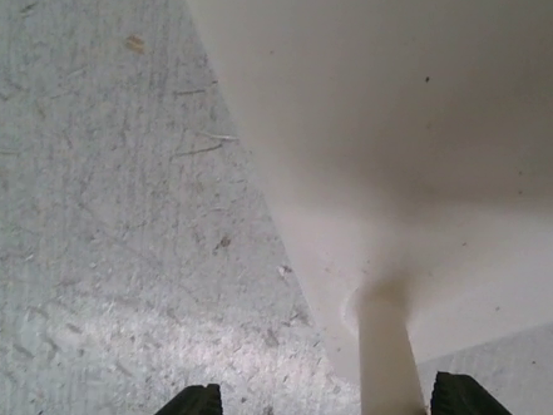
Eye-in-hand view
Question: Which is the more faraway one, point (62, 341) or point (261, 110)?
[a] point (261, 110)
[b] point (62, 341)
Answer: b

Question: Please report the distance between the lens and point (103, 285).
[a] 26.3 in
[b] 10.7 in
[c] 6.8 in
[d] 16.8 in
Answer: c

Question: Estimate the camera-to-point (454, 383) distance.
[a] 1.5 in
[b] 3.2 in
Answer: b

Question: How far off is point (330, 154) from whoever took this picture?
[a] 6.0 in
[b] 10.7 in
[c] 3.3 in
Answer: a

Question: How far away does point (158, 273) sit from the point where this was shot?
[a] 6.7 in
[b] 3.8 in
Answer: a

